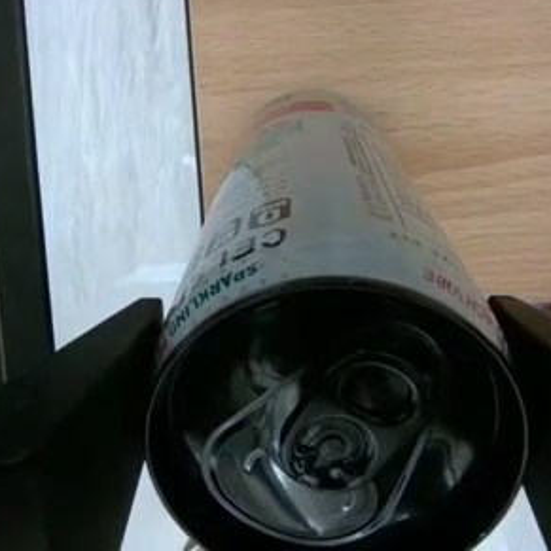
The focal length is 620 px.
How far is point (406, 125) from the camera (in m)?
0.223
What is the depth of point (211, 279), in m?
0.091
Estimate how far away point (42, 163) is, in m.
0.298
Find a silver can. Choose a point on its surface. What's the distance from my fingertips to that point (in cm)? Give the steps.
Where the fingertips would meet: pixel (312, 323), depth ≈ 11.0 cm
Silver can: pixel (339, 426), depth ≈ 8.3 cm
Forward = object depth - fingertip depth = 8.3 - 11.0 = -2.7 cm
Right of the fingertips ≈ 0.1 cm
Down from the fingertips ≈ 1.0 cm
Distance = sqrt(forward^2 + right^2 + down^2) = sqrt((-2.7)^2 + 0.1^2 + 1.0^2) = 2.9 cm
